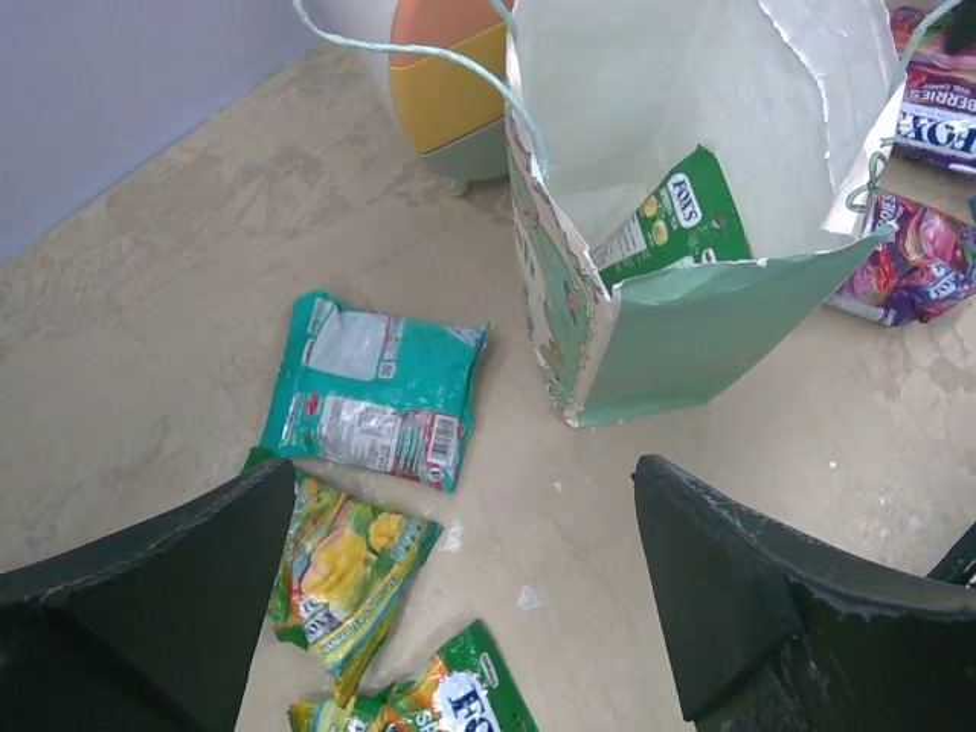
**Test item: indicate whether the teal packet at 374,388 is located left or right of the gripper.**
left

**Looking at the image, is the green snack packet at 687,224 situated on the gripper's left or right?**
right

**My fingers vs the purple snack packet at 920,273: how far apart, left to right (millimetres)? Positive means right.**
326

**Distance the end effector must still advance to draw even with the green snack packet at 687,224 (millimetres)?**
267

